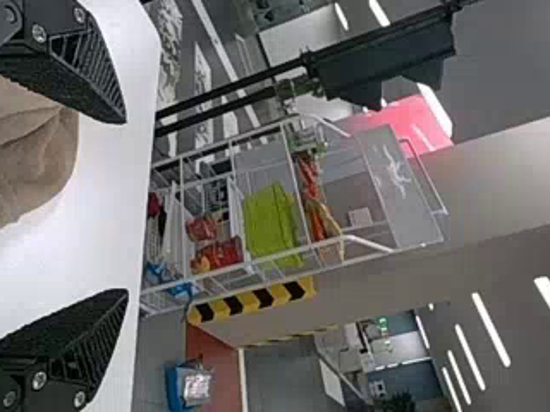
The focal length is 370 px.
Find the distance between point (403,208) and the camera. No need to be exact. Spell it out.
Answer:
one hundred sixty-nine centimetres
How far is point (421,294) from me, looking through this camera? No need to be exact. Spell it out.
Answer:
two hundred forty-one centimetres
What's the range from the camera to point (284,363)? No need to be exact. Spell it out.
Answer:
four hundred fifteen centimetres
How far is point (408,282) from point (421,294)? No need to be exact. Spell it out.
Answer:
twenty-six centimetres
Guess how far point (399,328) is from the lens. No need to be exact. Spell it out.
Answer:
one thousand one hundred nineteen centimetres
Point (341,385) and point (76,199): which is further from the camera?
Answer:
point (341,385)
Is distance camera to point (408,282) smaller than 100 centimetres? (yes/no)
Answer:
no
